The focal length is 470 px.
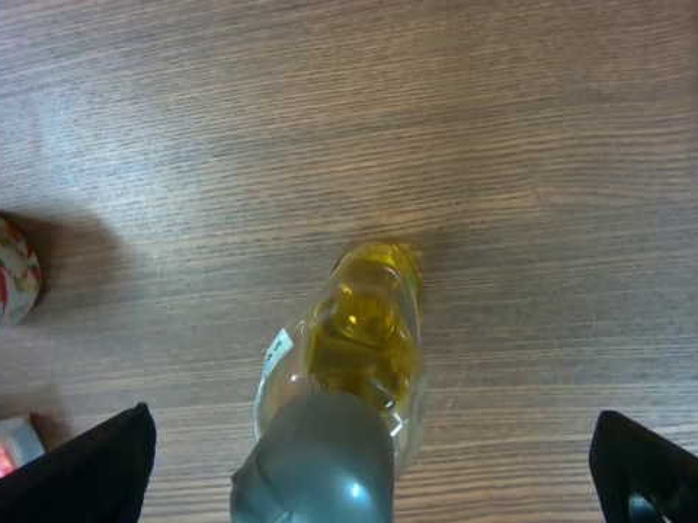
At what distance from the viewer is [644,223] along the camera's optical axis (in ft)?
0.720

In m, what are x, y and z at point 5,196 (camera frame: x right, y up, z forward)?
(-0.185, 0.035, 0.261)

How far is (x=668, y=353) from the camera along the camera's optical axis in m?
0.229

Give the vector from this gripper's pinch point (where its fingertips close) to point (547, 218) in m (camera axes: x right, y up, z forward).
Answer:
(0.093, 0.056, 0.130)

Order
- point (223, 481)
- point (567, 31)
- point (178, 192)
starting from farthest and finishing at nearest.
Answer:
point (223, 481)
point (178, 192)
point (567, 31)

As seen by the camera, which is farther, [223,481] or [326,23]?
[223,481]

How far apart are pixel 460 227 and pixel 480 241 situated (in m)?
0.013

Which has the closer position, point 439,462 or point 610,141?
point 610,141

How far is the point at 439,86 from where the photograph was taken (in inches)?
8.70

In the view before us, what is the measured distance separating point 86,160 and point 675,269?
0.995 ft

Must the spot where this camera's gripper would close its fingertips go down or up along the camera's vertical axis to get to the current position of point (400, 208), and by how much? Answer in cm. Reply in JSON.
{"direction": "up", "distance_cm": 6.1}

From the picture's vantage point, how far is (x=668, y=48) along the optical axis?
0.670 feet

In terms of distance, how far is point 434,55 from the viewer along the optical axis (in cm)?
21.9

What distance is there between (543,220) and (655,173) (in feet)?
0.182

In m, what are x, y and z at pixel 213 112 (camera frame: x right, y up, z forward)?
(-0.067, 0.074, 0.238)

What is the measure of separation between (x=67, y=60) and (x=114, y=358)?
0.159 m

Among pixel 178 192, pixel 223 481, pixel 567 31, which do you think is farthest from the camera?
pixel 223 481

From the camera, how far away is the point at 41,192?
258 millimetres

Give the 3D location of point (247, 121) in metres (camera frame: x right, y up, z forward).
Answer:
(-0.050, 0.070, 0.236)

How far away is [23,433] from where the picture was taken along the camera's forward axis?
276 mm

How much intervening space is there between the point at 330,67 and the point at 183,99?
0.248 ft

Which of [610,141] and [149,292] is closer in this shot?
[610,141]

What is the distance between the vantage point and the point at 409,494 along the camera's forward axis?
0.264 meters

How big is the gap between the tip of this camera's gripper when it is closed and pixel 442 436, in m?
0.177

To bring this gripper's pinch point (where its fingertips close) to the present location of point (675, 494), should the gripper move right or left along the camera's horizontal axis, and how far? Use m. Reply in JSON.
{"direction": "right", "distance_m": 0.044}

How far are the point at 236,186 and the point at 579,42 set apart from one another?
0.177 meters

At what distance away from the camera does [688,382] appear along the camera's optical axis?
23.1 cm
